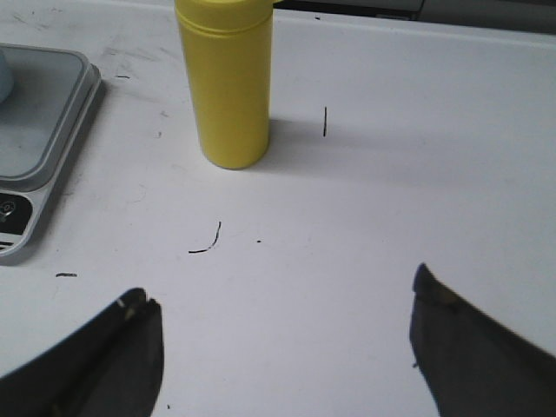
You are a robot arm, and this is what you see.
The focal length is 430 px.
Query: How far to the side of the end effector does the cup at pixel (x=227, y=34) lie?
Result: left 3.4 cm
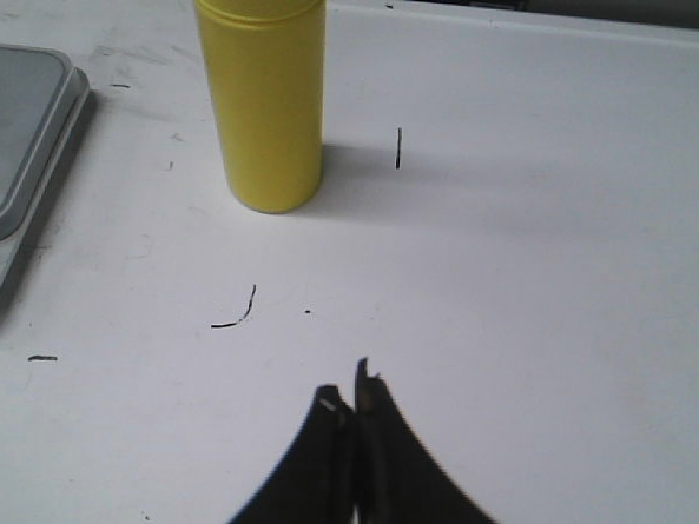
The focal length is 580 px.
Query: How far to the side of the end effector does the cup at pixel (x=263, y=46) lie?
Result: left 4.0 cm
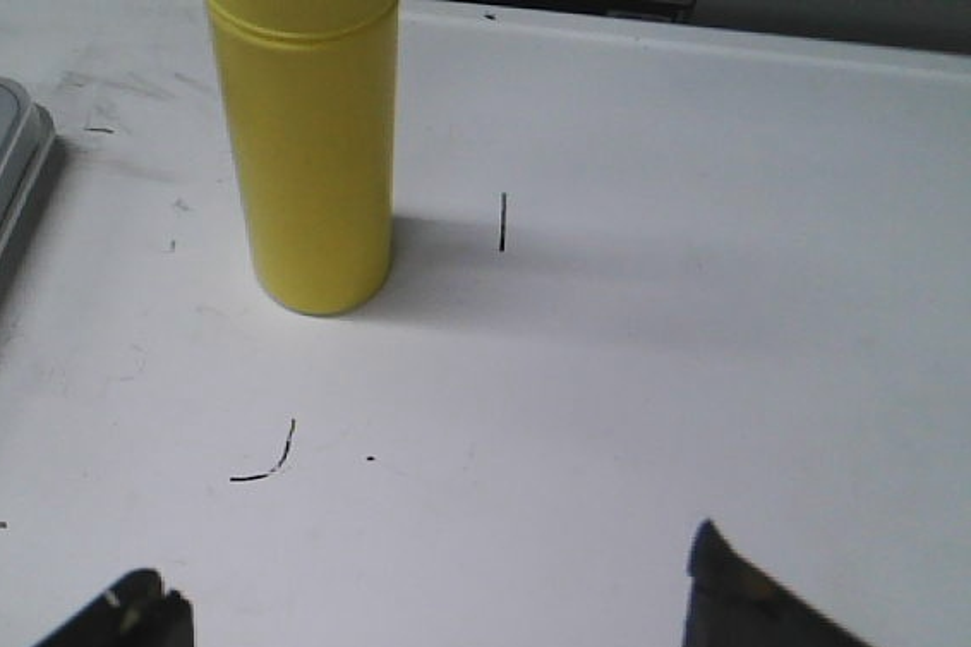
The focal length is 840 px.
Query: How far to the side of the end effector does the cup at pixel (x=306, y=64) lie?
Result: left 3.9 cm
